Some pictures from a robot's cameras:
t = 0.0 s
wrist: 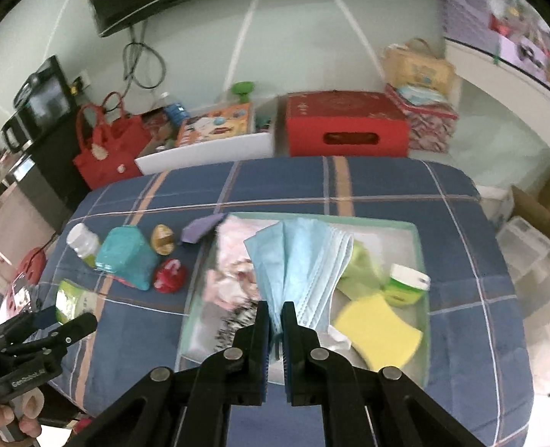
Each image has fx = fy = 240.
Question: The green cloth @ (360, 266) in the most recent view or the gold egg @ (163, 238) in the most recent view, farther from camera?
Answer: As for the green cloth @ (360, 266) in the most recent view and the gold egg @ (163, 238) in the most recent view, the farther away is the gold egg.

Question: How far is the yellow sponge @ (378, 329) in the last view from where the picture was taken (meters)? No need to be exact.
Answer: The z-distance from the camera to the yellow sponge @ (378, 329) in the last view is 0.22 m.

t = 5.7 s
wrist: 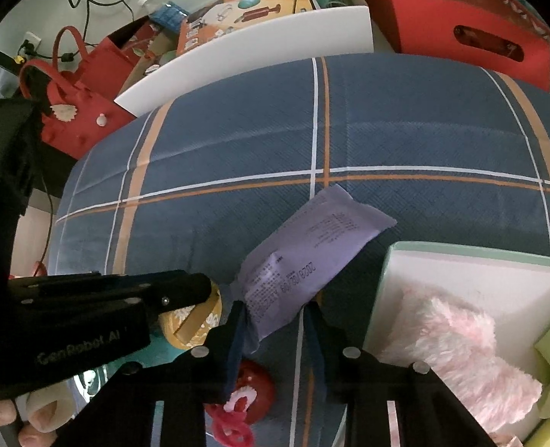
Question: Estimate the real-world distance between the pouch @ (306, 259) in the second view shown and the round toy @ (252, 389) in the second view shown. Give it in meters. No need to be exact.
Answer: The segment joining the pouch @ (306, 259) in the second view shown and the round toy @ (252, 389) in the second view shown has a length of 0.08 m.

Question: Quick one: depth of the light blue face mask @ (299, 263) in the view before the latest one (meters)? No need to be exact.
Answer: The camera sees the light blue face mask @ (299, 263) in the view before the latest one at a depth of 0.14 m.

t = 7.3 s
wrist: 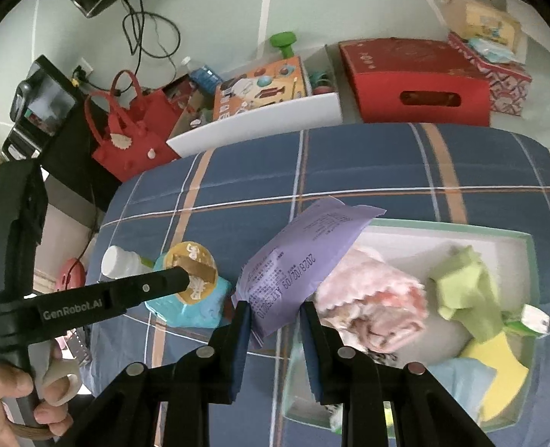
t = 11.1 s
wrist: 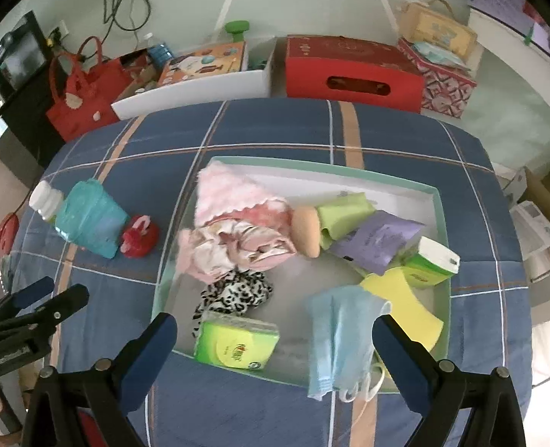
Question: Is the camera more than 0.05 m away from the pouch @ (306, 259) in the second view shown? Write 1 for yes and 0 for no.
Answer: 1

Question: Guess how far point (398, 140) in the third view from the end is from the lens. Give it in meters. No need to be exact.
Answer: From the lens, point (398, 140) in the third view from the end is about 0.15 m away.

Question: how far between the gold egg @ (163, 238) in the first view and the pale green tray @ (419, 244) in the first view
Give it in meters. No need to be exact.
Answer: The gold egg @ (163, 238) in the first view and the pale green tray @ (419, 244) in the first view sit about 0.40 m from each other.

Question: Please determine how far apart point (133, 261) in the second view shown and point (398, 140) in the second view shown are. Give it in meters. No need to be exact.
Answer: Taking depth into account, point (133, 261) in the second view shown and point (398, 140) in the second view shown are 0.26 m apart.

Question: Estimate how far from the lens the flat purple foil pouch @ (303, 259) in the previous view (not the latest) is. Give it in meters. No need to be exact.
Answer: The image puts the flat purple foil pouch @ (303, 259) in the previous view (not the latest) at a depth of 0.11 m.

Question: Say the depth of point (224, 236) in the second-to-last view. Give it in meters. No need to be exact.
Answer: Measured from the camera, point (224, 236) in the second-to-last view is 0.35 m away.

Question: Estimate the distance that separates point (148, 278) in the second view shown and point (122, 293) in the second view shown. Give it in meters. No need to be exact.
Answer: The distance separating point (148, 278) in the second view shown and point (122, 293) in the second view shown is roughly 0.04 m.

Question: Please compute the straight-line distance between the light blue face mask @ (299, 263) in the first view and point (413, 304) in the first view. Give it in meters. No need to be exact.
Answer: As the crow flies, the light blue face mask @ (299, 263) in the first view to point (413, 304) in the first view is 0.22 m.

